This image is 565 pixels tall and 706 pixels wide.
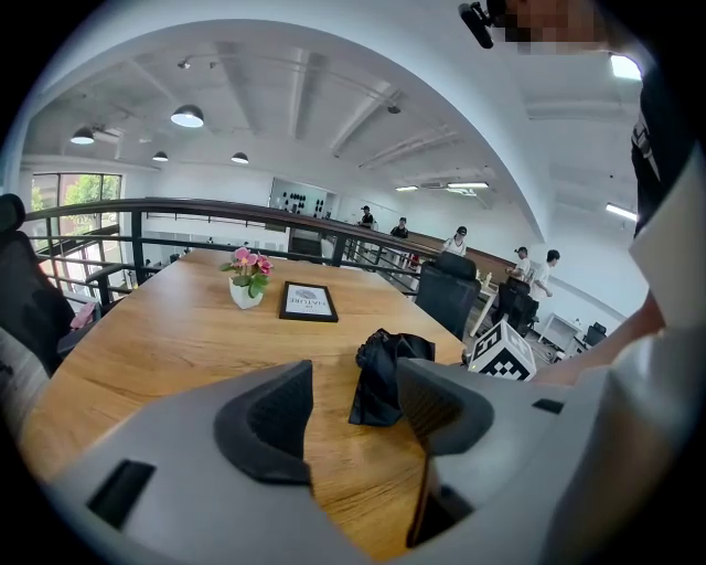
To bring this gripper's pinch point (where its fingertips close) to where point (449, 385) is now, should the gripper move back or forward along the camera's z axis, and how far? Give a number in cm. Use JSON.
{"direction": "back", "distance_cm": 5.5}

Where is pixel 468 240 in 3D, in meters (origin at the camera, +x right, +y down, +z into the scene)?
(3.531, -1.262, 4.458)

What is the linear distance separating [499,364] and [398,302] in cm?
53.9

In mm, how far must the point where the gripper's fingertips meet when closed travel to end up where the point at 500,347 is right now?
182

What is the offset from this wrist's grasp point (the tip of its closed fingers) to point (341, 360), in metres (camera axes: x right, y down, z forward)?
(-0.032, 0.106, 0.205)

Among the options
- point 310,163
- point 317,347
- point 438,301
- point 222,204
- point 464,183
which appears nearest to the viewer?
point 317,347

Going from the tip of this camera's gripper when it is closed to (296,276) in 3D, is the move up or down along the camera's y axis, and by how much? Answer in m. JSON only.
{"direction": "up", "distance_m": 0.071}

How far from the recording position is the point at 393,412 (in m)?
0.19

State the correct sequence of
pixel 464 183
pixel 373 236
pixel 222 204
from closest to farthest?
pixel 222 204 < pixel 373 236 < pixel 464 183

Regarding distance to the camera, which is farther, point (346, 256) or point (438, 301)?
point (346, 256)

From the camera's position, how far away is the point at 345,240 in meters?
1.00

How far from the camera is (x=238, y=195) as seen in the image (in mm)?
4632

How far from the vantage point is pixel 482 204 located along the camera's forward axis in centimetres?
404.1

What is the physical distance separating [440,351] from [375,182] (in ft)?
21.91

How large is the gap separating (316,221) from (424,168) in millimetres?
5075

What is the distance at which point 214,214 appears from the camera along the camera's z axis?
2.181 feet

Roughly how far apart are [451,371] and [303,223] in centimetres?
92.4

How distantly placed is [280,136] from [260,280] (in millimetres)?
6093

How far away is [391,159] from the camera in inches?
165.90

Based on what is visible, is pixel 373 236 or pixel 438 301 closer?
pixel 373 236

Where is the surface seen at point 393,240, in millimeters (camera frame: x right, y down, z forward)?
(274, -283, 1110)

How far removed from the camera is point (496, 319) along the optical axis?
177.2 centimetres

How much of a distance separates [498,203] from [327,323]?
5.91 m

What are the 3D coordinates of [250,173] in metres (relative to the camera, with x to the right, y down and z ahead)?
(-3.400, -3.564, 4.451)

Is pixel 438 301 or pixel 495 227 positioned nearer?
pixel 438 301

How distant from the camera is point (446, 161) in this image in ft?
11.32

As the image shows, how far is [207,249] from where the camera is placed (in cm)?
65.2
